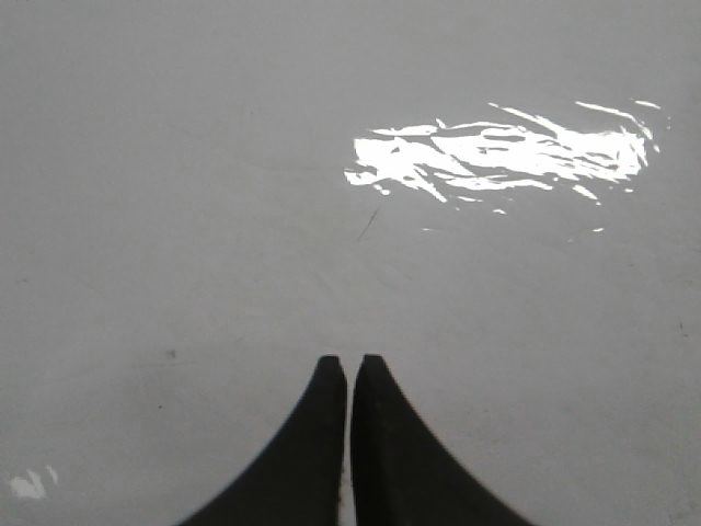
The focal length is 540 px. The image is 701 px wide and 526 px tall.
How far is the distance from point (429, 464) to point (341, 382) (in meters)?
0.027

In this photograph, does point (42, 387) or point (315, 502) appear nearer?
point (315, 502)

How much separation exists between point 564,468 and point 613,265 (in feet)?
0.256

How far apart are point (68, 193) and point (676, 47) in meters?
0.266

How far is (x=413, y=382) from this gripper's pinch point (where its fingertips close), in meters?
0.078

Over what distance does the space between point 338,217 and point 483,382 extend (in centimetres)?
8.1

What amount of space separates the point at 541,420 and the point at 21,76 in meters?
0.245

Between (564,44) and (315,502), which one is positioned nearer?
(315,502)

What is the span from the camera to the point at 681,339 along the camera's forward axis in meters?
0.199

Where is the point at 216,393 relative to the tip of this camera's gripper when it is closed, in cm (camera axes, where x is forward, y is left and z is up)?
(7.1, 4.6, -2.0)

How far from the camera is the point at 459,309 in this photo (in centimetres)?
20.1

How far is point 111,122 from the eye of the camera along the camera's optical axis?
8.75 inches

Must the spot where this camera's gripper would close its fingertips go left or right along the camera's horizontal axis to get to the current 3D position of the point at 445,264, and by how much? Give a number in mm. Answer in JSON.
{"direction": "right", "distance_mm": 36}

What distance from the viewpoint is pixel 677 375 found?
193mm

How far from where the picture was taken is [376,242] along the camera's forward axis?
208 mm

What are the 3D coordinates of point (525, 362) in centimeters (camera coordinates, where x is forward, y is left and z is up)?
(19.4, -6.2, -4.3)

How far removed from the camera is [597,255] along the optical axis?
21.0 cm

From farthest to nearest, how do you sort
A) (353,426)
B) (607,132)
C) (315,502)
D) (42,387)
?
(607,132), (42,387), (353,426), (315,502)

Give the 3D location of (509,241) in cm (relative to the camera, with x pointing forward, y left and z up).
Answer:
(21.1, -6.2, 0.0)

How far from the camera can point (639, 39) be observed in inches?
9.62

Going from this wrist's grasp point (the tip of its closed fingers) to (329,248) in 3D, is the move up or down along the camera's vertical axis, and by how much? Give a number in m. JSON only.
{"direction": "up", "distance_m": 0.030}

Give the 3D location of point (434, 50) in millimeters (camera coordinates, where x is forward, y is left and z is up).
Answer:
(239, -37, 84)

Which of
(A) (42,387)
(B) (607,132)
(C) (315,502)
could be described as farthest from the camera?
(B) (607,132)

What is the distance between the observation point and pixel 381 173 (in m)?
0.219

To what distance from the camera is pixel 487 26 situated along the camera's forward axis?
24.4cm

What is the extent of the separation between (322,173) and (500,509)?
166 millimetres

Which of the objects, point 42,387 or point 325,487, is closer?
point 325,487
